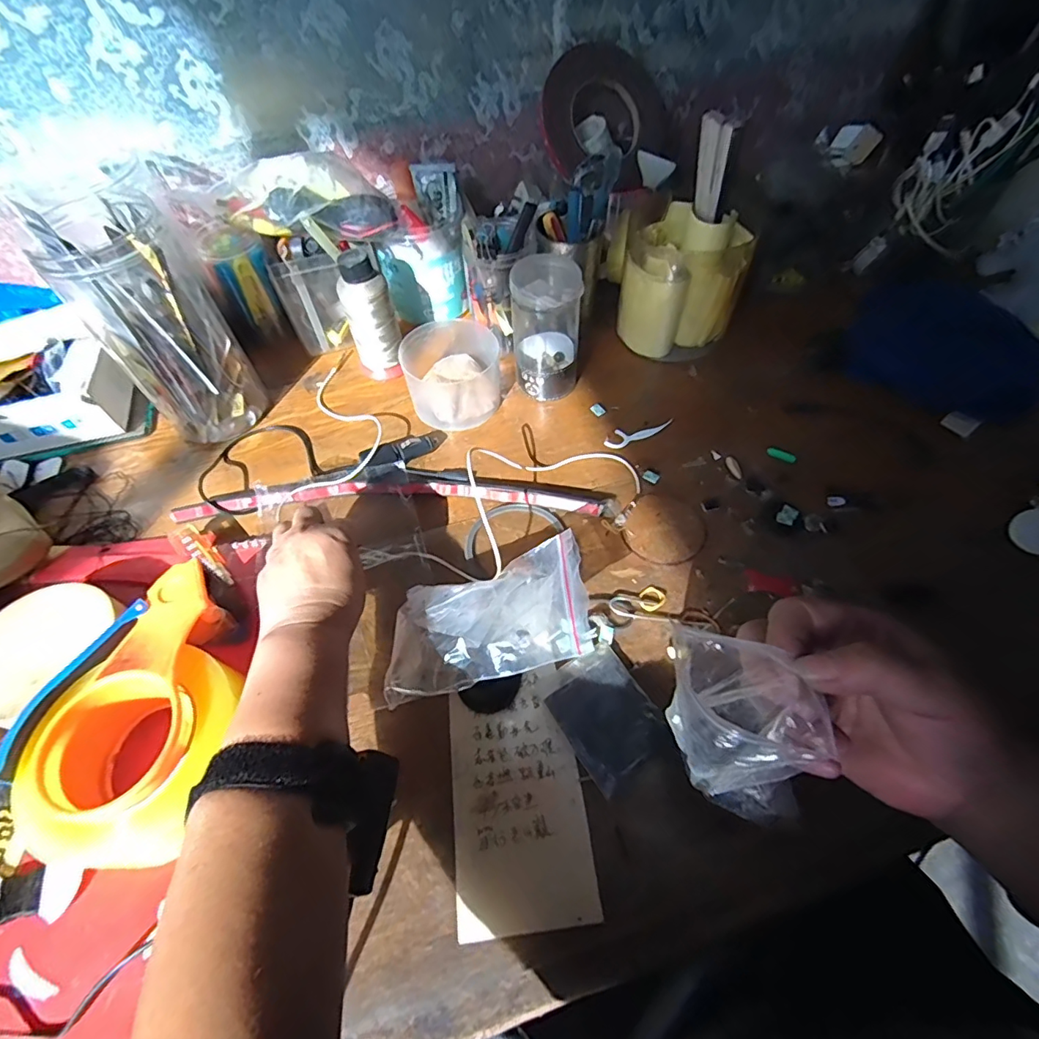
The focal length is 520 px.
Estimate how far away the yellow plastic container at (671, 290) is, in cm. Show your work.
Endpoints: (678, 200), (678, 360)
True size ≈ 17.1 cm
Size in pixels = 360 - 200 = 160 px
Depth = focal length · true size / size in pixels = 520 · 17.1 / 160 = 55.6 cm
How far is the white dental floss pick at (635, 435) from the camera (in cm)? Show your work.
Endpoints: (604, 446), (672, 419)
True size ≈ 7.2 cm
Size in pixels = √((672 - 604)² + (446 - 419)²) = 73 px
Depth = focal length · true size / size in pixels = 520 · 7.2 / 73 = 51.3 cm
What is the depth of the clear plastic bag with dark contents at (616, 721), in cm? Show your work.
Endpoints: (565, 664), (641, 768)
True size ≈ 8.7 cm
Size in pixels = √((641 - 565)² + (768 - 664)²) = 129 px
Depth = focal length · true size / size in pixels = 520 · 8.7 / 129 = 35.1 cm
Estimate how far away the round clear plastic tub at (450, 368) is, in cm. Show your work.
Endpoints: (450, 320), (450, 432)
True size ≈ 11.5 cm
Size in pixels = 432 - 320 = 112 px
Depth = focal length · true size / size in pixels = 520 · 11.5 / 112 = 53.4 cm
